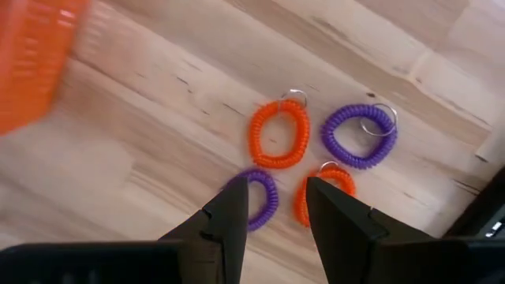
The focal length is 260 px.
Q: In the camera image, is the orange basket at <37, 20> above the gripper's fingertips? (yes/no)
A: yes
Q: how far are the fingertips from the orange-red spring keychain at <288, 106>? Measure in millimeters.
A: 94 mm
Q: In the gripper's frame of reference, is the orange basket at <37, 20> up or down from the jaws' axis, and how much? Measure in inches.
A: up 2.8 in
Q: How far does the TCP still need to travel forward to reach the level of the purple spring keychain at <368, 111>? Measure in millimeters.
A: 89 mm
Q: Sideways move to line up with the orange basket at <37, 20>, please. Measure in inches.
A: left 5.3 in
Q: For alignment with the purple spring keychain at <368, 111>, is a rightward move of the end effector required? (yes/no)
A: yes
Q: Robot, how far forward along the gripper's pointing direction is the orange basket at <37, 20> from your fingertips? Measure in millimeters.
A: 64 mm
